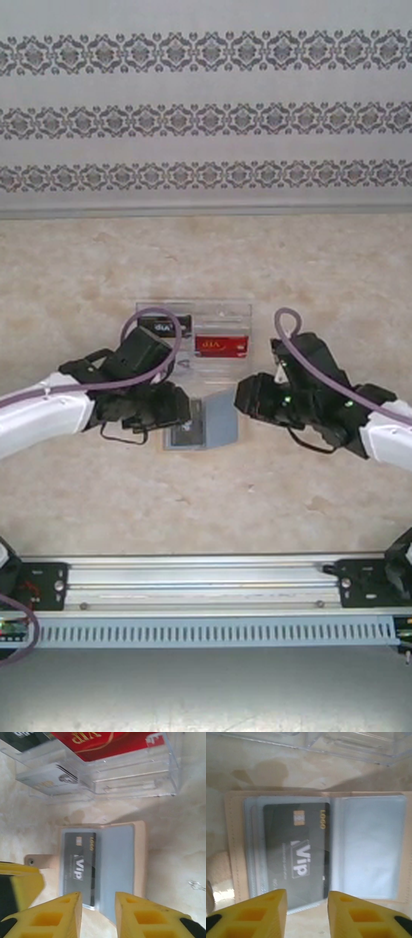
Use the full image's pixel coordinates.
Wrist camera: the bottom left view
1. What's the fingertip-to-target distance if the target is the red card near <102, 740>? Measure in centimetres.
13 cm from the fingertips.
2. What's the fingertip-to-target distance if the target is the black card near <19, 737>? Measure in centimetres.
21 cm from the fingertips.
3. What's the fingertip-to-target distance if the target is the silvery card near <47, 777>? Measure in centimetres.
16 cm from the fingertips.
